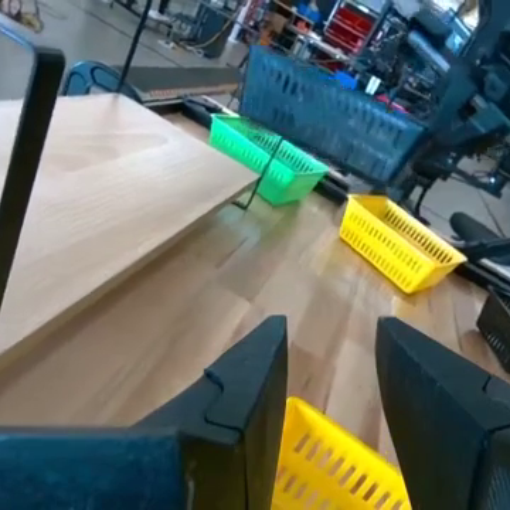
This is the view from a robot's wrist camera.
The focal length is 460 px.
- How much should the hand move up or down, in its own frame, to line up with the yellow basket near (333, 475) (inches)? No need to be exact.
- Down 5 inches
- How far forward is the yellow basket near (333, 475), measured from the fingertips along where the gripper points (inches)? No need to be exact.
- Approx. 3 inches
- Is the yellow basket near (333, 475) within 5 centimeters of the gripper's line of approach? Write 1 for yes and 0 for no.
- 0
